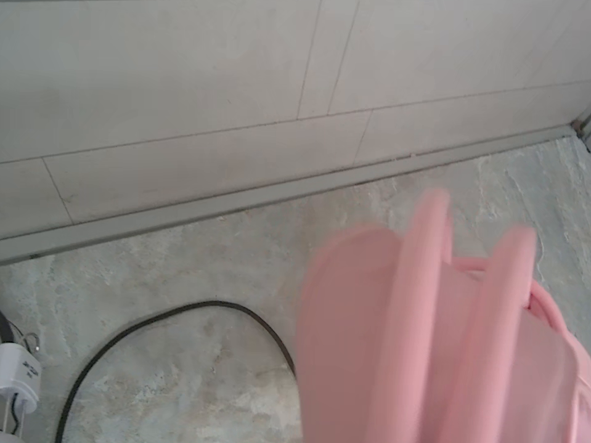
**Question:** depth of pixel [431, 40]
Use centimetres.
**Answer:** 44.9

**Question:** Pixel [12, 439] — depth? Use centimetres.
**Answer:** 27.7

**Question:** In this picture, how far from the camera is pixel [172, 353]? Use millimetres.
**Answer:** 379

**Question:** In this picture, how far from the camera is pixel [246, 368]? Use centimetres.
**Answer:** 38.2

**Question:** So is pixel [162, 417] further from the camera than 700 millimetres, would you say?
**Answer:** No

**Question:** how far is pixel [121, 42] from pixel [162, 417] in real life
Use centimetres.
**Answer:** 27.7

